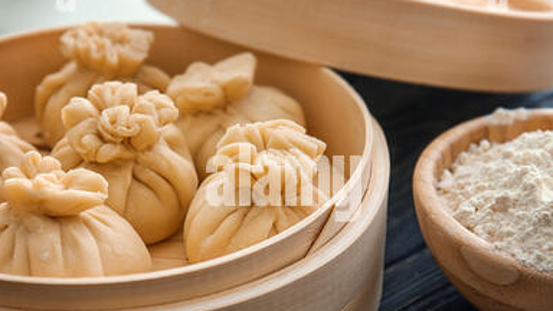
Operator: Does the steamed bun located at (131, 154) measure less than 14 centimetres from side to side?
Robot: yes
